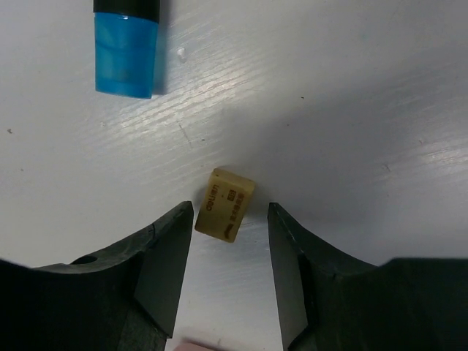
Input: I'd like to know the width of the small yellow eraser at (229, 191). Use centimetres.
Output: 2.1cm.
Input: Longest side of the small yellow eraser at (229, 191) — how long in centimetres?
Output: 3.3cm.
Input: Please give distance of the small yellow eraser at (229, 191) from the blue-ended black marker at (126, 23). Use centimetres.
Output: 8.3cm.
